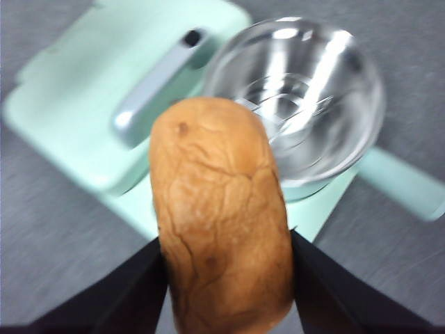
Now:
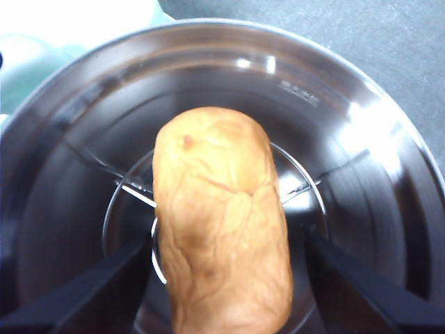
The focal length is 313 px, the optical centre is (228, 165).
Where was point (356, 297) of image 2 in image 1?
on the gripper
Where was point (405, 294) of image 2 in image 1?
on the gripper
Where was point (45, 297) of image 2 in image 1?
on the gripper
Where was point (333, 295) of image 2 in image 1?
on the gripper
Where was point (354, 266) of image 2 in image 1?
on the gripper
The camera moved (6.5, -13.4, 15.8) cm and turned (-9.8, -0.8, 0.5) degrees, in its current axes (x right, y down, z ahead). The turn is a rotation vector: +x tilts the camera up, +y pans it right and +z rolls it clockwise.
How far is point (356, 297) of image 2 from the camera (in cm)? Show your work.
Same point in image 1: it moves with the camera, so can't triangulate
Depth by eye ≈ 8.2 cm
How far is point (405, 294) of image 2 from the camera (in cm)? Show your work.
Same point in image 1: it moves with the camera, so can't triangulate
Depth by eye ≈ 7.7 cm
